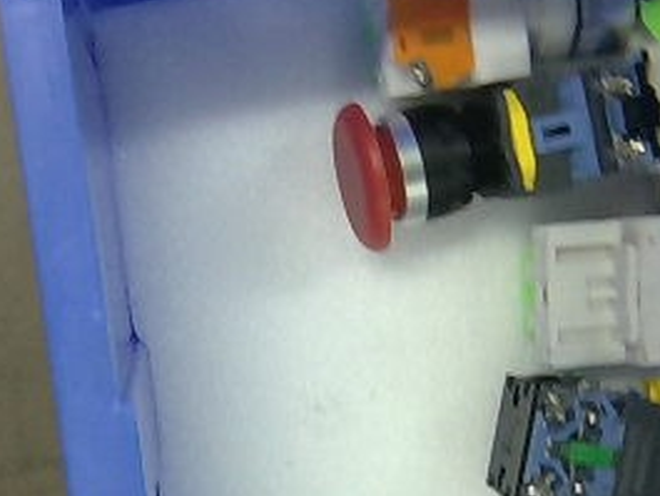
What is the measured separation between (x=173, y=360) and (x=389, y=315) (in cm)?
6.2

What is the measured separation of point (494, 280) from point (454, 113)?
0.05m

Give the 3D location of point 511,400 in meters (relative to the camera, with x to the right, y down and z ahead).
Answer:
(0.050, 0.042, 0.324)

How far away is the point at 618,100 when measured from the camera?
30.1cm

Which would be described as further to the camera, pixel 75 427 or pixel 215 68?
pixel 215 68

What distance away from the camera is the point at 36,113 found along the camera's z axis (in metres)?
0.20

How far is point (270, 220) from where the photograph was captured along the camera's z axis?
12.72 inches

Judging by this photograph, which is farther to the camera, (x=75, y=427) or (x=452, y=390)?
(x=452, y=390)

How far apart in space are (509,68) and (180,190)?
0.09 meters

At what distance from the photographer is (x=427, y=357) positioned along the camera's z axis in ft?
1.08

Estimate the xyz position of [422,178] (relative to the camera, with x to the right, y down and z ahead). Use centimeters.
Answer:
(2.2, -1.7, 29.4)

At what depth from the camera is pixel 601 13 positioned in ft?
0.99

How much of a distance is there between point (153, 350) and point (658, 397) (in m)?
0.14

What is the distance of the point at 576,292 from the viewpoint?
0.31m

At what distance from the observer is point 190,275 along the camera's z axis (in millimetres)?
320

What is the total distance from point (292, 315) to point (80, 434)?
12.3cm

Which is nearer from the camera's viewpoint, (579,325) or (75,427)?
(75,427)

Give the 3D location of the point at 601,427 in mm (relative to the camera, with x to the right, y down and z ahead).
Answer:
(70, 47, 308)

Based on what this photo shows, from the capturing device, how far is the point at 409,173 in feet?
0.96

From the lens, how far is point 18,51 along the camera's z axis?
204 millimetres

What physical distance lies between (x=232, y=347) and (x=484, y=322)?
72 millimetres
